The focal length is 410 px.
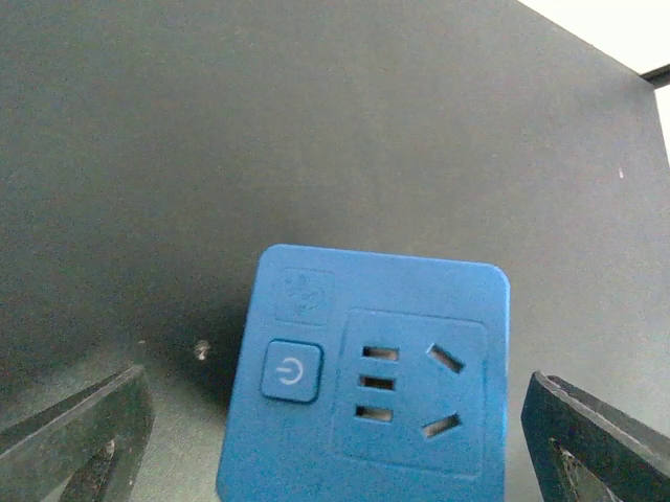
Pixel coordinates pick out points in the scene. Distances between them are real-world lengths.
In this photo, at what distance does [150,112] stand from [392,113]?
0.117m

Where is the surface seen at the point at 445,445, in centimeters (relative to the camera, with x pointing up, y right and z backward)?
(-3.9, 2.2, -8.3)

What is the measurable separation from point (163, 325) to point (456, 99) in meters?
0.208

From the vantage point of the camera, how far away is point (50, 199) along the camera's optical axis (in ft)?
0.344

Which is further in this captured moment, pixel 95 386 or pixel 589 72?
pixel 589 72

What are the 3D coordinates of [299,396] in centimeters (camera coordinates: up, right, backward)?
(-3.0, -0.8, -8.6)

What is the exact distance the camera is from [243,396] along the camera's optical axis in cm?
8.7

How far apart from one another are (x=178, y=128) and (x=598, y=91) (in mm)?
482

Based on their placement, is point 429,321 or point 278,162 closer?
point 429,321

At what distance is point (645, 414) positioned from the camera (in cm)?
41.1

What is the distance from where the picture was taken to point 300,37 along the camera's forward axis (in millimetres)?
168

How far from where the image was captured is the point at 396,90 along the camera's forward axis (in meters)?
0.206

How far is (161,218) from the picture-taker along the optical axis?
4.82 inches

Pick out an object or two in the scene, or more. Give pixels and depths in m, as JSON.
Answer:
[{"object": "blue cube adapter", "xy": [366, 366], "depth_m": 0.088}]

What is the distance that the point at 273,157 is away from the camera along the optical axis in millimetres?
152

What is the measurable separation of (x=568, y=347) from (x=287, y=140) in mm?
270

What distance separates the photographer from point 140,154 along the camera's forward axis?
12.1cm

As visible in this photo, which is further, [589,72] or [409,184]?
[589,72]
